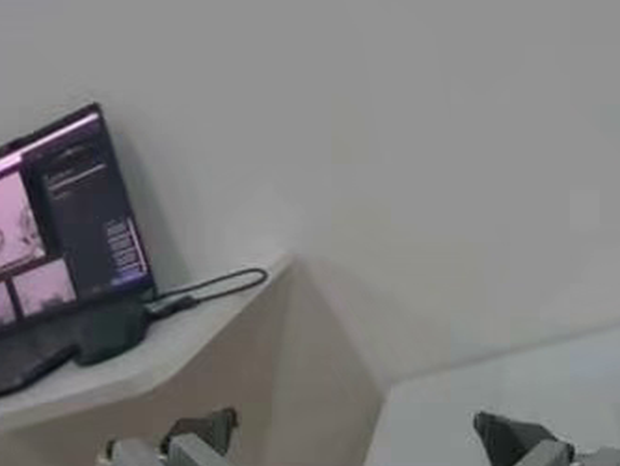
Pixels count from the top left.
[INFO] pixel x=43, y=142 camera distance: 82.7 cm
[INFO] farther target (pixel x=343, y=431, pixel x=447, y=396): pixel x=343, y=431
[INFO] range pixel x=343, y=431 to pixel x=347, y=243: 25.6 cm
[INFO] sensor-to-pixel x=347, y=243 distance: 75.0 cm
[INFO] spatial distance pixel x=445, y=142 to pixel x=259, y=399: 41.8 cm
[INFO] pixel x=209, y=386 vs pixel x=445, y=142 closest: pixel x=445, y=142
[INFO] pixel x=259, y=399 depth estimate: 82.6 cm
